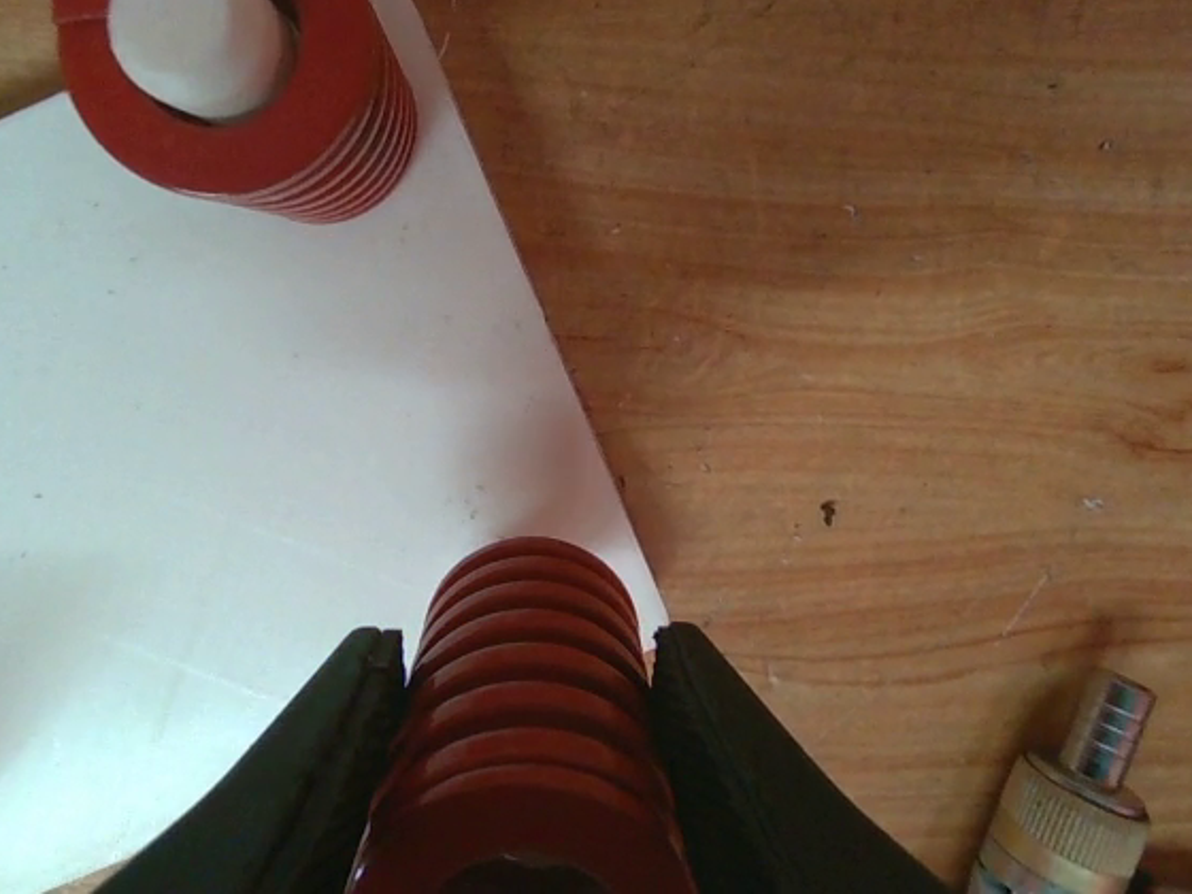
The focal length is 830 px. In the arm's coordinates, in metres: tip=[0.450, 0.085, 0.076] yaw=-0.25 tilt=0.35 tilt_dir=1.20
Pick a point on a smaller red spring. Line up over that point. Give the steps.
Smaller red spring: at (526, 771)
Going straight down, the gripper lands at: (530, 664)
Error right in the picture ≈ -0.001 m
Error up in the picture ≈ 0.000 m
Picture right, in the arm's axes = (cos(yaw), sin(yaw)) = (cos(-0.25), sin(-0.25)) = (0.969, -0.247)
Picture up, in the arm's axes = (-sin(yaw), cos(yaw)) = (0.247, 0.969)
Move = error right × picture right + error up × picture up = -0.001 × (0.969, -0.247) + 0.000 × (0.247, 0.969) = (-0.001, 0.000) m
Target = tip + move = (0.450, 0.085) + (-0.001, 0.000) = (0.449, 0.085) m
Length of the move = √((-0.001)² + 0.000²) = 0.001 m
Lined up to begin with (within 0.02 m)? 0.001 < 0.02, so yes
